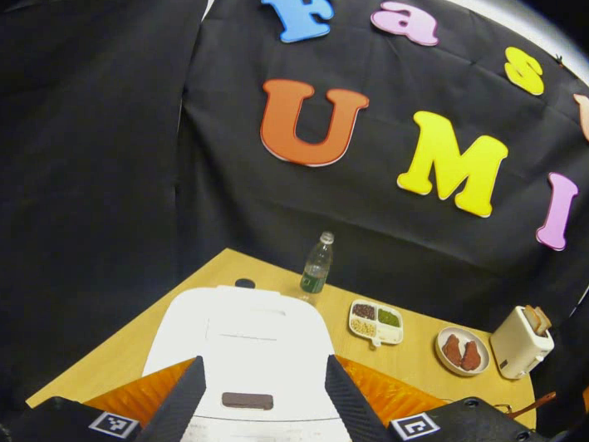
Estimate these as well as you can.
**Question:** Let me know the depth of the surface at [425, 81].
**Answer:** 62.4 centimetres

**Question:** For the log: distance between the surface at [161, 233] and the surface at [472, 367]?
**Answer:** 105.5 centimetres

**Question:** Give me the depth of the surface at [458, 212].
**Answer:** 69.8 centimetres

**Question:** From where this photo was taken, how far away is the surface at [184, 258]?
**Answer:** 94.0 centimetres

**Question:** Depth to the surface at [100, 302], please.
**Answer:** 67.2 centimetres

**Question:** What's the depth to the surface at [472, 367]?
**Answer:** 44.1 centimetres

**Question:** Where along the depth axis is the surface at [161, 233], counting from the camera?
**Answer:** 84.4 centimetres

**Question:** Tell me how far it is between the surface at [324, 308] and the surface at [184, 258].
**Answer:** 59.7 centimetres

